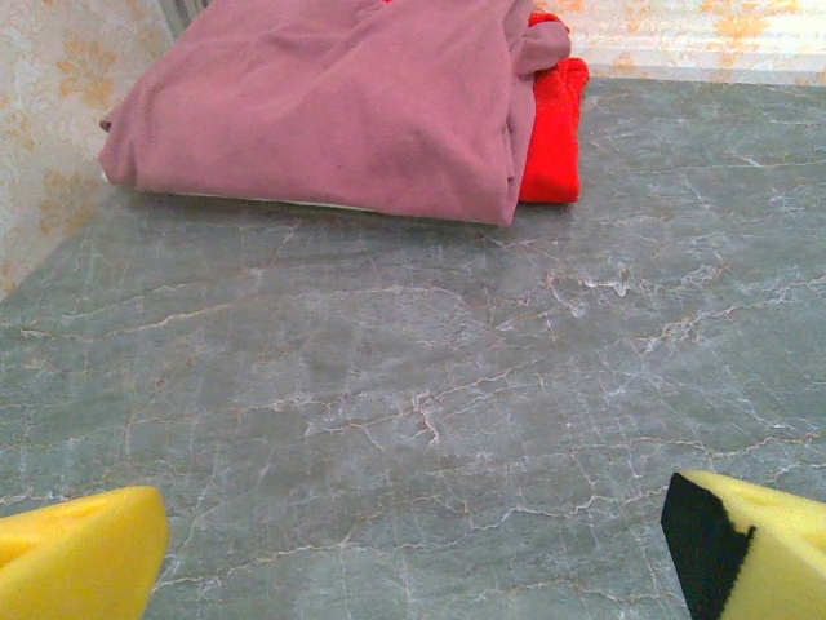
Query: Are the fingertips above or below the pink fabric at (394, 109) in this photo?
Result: Below
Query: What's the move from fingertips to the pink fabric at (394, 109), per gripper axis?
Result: Left 1.0 centimetres; up 5.4 centimetres; forward 19.0 centimetres
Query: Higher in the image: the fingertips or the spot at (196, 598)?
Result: The fingertips
